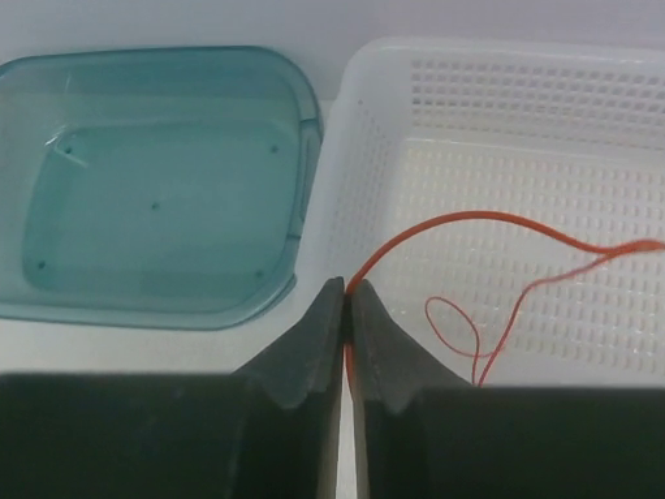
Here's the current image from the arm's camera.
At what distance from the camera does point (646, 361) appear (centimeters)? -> The estimated depth of point (646, 361) from the camera is 40.6 cm.
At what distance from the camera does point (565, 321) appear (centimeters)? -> The estimated depth of point (565, 321) from the camera is 42.9 cm.
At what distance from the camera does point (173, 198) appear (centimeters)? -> The estimated depth of point (173, 198) from the camera is 53.5 cm.
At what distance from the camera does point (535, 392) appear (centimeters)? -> The estimated depth of point (535, 392) from the camera is 3.5 cm.
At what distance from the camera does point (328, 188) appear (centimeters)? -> The estimated depth of point (328, 188) from the camera is 39.5 cm.
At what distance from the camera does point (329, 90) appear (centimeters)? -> The estimated depth of point (329, 90) from the camera is 48.6 cm.
